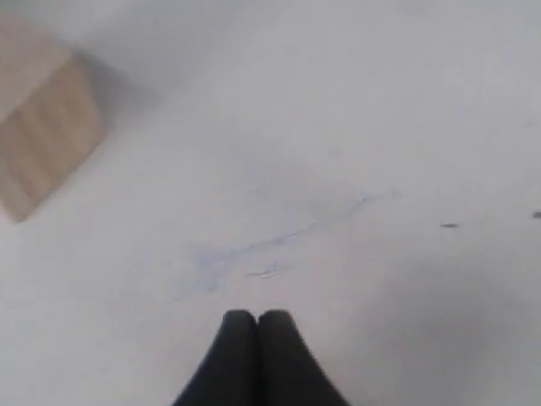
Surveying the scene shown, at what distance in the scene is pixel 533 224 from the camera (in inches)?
10.90

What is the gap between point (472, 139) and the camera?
0.303 metres

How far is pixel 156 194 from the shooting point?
0.290 m

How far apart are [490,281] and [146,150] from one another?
0.173 metres

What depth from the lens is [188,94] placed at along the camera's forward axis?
1.058 ft

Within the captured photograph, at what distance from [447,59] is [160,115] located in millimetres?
159

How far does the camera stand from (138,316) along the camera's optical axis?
0.844 ft

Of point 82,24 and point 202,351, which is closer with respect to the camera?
point 202,351

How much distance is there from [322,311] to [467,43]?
17.9 centimetres

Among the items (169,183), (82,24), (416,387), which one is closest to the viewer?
(416,387)

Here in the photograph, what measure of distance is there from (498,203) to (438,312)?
0.211 feet

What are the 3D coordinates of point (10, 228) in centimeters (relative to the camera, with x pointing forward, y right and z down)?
(28.2, -12.4, 1.2)

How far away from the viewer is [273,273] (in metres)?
0.266

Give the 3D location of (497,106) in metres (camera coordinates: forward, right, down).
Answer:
(0.314, 0.116, -0.049)

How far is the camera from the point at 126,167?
298 millimetres

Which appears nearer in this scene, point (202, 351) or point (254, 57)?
point (202, 351)

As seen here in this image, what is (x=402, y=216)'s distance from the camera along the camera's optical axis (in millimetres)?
280

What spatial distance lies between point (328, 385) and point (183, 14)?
306mm

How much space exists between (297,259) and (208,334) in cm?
5.2

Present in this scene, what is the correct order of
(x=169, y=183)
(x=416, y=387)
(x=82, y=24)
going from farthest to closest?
(x=82, y=24), (x=169, y=183), (x=416, y=387)

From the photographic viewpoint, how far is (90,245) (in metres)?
0.276

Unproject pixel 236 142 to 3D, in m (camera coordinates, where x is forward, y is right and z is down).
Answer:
(0.305, -0.017, -0.031)
